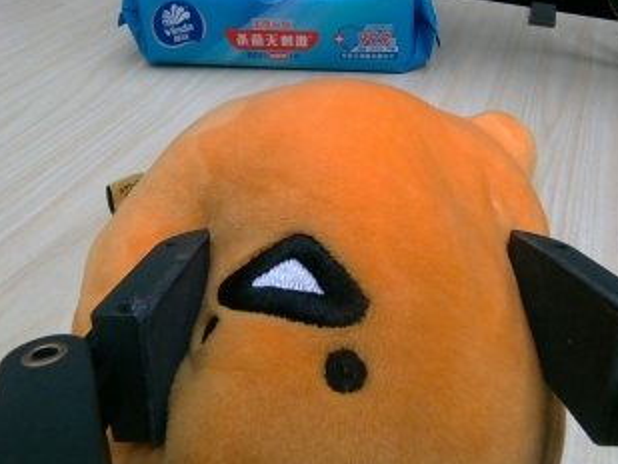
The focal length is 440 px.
The spot at x=183, y=181 appears at a camera distance of 3.7 inches.
Of the spot at x=587, y=243 and the plush at pixel x=337, y=191, the camera is farther from the spot at x=587, y=243.
Out of the spot at x=569, y=117 and the spot at x=233, y=397, the one further from the camera is the spot at x=569, y=117.
The spot at x=443, y=149 is at a depth of 3.6 inches.
The direct distance between the spot at x=371, y=295 and the spot at x=511, y=339 works out to 1.1 inches.
The camera depth at the spot at x=371, y=295 is 2.8 inches.
The z-distance from the camera to the spot at x=511, y=339 is 3.0 inches.
